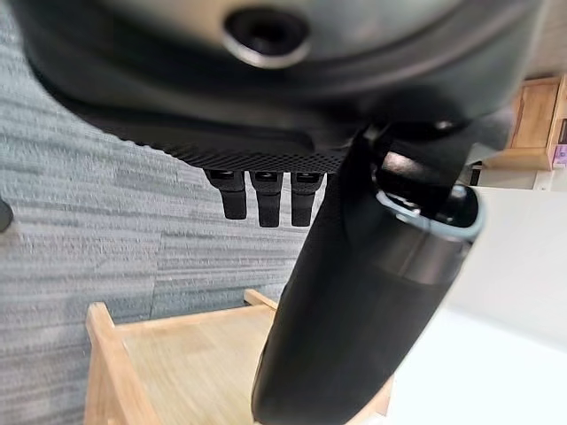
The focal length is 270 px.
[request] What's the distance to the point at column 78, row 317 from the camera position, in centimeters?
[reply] About 51.7 cm from the camera.
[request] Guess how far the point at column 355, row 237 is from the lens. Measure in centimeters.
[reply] The camera is 6.4 cm from the point at column 355, row 237.
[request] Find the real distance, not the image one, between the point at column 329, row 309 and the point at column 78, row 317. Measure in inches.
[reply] approx 25.1 in
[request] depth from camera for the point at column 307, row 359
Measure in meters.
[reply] Estimated at 0.079 m.
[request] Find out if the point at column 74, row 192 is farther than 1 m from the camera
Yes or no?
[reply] No
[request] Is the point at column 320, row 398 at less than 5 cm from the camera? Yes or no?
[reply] No
